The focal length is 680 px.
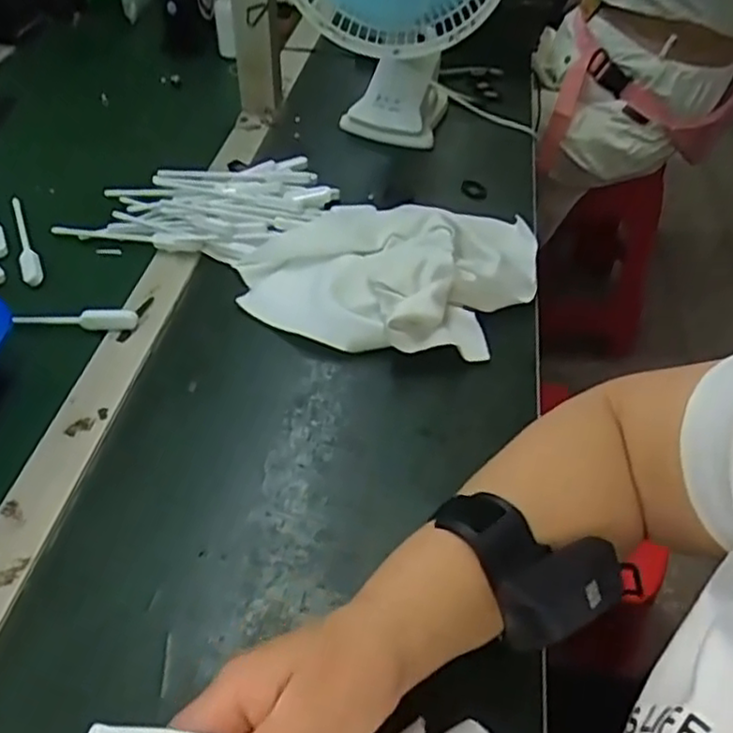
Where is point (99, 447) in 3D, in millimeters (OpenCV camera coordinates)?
(-181, 55, 460)

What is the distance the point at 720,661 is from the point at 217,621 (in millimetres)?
254

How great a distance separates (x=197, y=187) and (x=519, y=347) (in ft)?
1.10

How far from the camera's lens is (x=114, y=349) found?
1.740 ft

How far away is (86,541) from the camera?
16.19 inches

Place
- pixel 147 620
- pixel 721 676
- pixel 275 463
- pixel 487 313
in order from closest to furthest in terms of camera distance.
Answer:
pixel 721 676
pixel 147 620
pixel 275 463
pixel 487 313

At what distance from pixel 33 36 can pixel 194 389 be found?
0.74 meters

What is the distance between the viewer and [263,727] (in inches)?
10.27

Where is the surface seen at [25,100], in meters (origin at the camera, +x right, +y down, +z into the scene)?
(-0.412, -0.321, 0.818)

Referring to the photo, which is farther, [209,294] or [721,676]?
[209,294]

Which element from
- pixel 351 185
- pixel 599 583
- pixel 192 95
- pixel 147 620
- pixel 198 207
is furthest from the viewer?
pixel 192 95

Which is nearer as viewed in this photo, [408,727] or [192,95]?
[408,727]

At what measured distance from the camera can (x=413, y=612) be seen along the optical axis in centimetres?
30.5

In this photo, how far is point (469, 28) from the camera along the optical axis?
25.79 inches

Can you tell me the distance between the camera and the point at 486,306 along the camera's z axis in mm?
551

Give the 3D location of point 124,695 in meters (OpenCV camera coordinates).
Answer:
(-0.129, 0.176, 0.361)

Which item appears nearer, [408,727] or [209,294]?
[408,727]

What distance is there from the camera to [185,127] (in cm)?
81.3

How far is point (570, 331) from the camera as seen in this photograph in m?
1.55

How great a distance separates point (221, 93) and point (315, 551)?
2.177 ft

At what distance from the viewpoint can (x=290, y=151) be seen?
30.15 inches

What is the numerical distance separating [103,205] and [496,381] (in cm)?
40.1

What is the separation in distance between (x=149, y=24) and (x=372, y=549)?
0.81 meters
